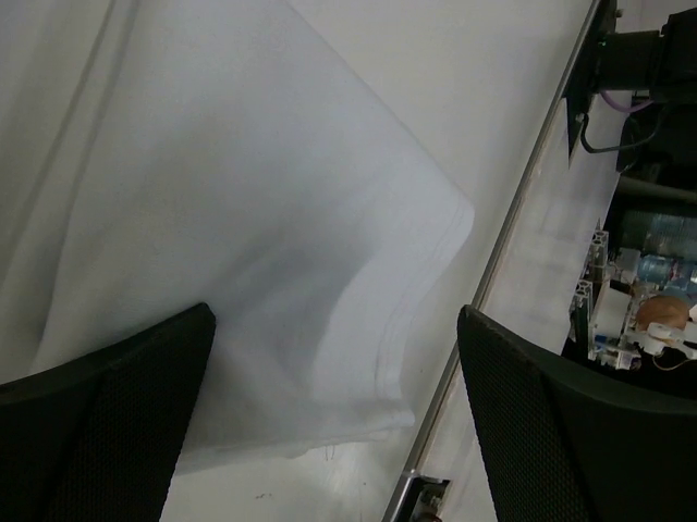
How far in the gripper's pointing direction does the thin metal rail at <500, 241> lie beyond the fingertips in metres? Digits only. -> 0.19
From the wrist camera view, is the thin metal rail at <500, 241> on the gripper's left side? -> no
